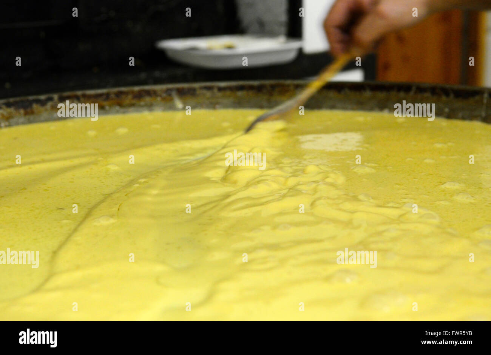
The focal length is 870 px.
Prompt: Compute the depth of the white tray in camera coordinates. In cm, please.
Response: 146

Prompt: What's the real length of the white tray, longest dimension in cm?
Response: 25

